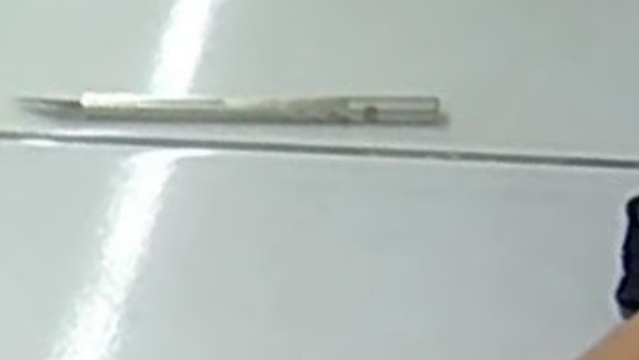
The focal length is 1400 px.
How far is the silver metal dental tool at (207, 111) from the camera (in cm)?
45.8
